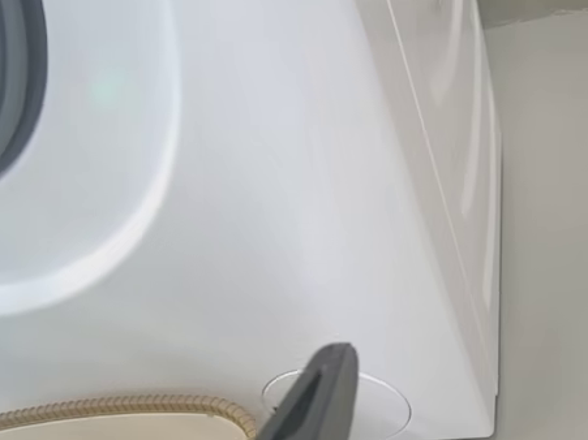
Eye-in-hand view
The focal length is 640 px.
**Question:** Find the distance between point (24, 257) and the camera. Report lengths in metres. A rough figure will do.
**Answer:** 0.42

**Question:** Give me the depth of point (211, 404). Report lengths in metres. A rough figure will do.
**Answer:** 0.42

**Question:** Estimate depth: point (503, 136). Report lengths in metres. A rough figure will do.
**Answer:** 0.72

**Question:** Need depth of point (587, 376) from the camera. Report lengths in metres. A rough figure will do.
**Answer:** 0.45

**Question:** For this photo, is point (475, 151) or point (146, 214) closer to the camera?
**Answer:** point (146, 214)

